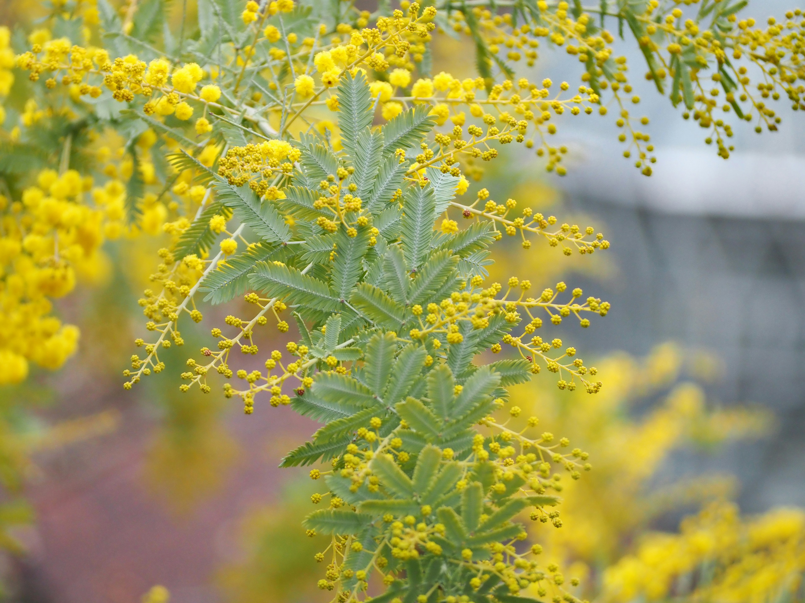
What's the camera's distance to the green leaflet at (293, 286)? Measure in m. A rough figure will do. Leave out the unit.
0.21

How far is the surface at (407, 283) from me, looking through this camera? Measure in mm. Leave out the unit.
214

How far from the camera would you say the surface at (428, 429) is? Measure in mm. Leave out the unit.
203

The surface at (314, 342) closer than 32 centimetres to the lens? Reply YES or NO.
YES.

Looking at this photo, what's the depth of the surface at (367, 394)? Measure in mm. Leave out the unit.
207

